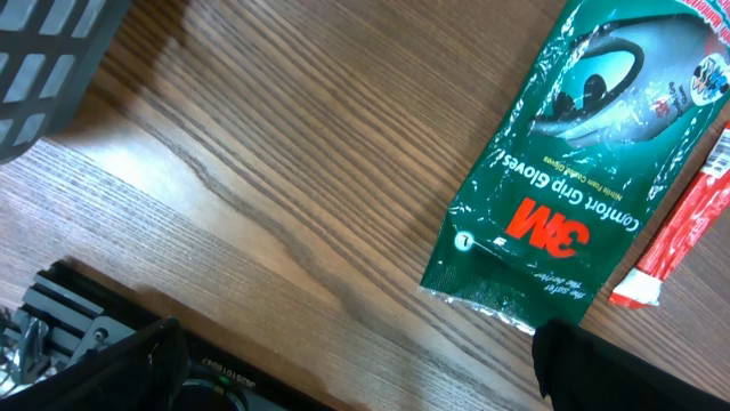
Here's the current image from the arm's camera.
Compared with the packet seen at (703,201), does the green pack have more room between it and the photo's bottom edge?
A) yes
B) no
A
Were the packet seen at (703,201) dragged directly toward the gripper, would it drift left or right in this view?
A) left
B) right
A
